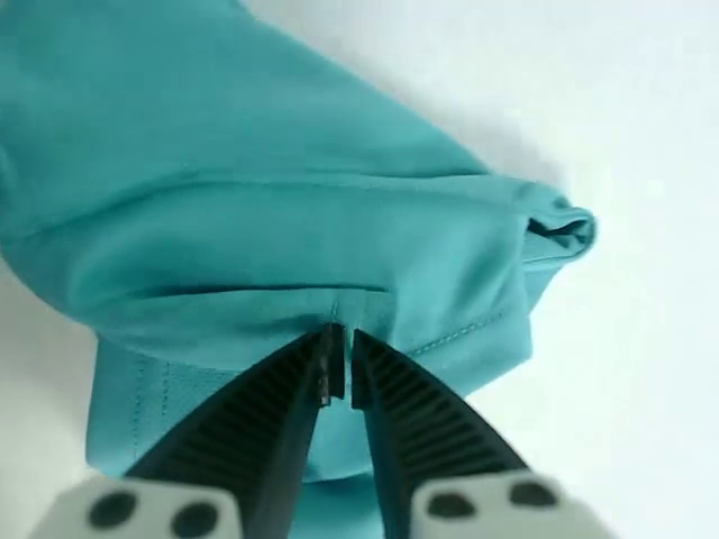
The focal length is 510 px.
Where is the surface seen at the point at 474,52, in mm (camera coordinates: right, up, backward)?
(33, 70, -163)

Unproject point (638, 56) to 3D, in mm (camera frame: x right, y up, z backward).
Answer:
(89, 71, -168)

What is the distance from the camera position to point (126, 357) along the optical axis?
14.0 centimetres

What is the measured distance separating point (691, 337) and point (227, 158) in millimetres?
186

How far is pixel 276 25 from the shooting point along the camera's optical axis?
6.14 inches

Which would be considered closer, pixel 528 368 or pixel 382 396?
pixel 382 396

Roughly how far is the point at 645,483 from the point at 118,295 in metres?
0.220

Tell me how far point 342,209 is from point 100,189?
0.204 ft

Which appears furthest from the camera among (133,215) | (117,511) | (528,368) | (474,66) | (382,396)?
(528,368)

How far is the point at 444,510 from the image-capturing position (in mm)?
73

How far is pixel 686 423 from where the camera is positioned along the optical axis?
0.212m

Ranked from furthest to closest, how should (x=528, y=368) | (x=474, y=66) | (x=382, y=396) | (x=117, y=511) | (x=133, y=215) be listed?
(x=528, y=368), (x=474, y=66), (x=133, y=215), (x=382, y=396), (x=117, y=511)

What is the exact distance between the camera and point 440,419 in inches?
3.85

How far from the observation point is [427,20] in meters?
0.159

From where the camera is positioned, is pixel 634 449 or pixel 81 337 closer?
pixel 81 337

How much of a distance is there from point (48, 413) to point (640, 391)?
0.740ft

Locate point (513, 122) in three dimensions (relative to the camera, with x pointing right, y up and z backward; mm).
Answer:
(48, 49, -170)

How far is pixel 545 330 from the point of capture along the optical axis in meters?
0.193

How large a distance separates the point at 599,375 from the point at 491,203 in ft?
0.330

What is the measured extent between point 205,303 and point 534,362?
0.127 m

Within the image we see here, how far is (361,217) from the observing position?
5.49 inches

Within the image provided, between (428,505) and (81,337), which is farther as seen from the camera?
(81,337)

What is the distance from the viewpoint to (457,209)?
5.62 inches
